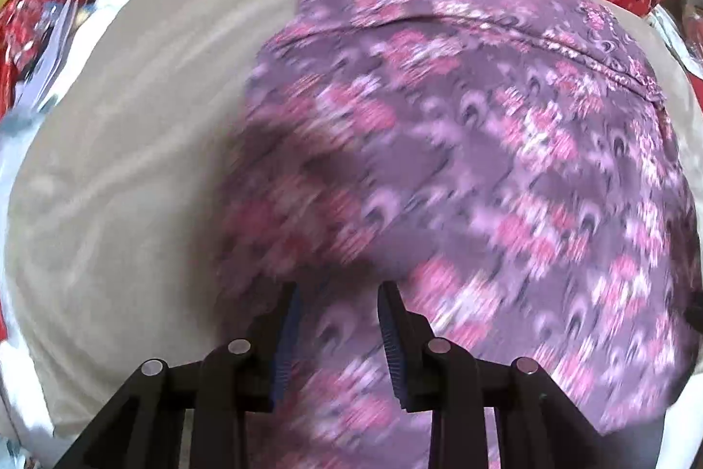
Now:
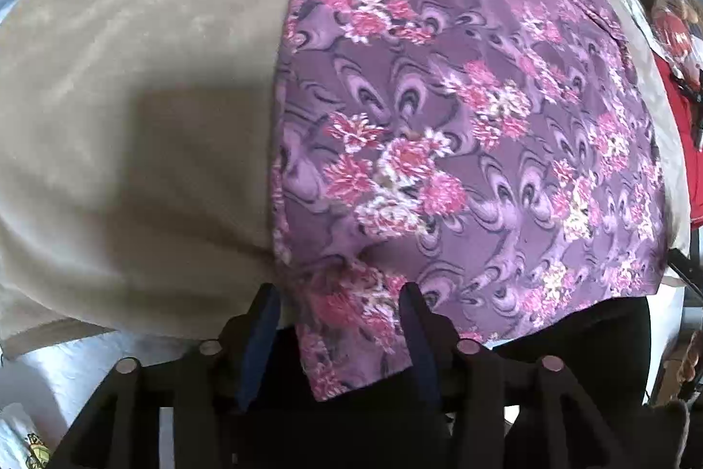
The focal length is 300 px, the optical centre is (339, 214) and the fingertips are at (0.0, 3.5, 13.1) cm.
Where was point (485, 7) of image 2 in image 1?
[461, 158]
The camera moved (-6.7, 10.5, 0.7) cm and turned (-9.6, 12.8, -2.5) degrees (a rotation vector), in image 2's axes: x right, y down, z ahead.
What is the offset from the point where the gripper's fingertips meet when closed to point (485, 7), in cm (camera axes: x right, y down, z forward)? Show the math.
Same point in image 1: (461, 158)
Lens distortion: too large to triangulate
Estimated depth: about 18.0 cm
Right of the camera: about 12.0 cm
Down from the camera: about -17.0 cm
Offset = (right, down, depth) - fingertips = (12.0, -17.0, 18.0) - (0.0, 3.5, 13.1) = (12.0, -20.5, 4.9) cm
If I closed now, would that point be between the fingertips? no
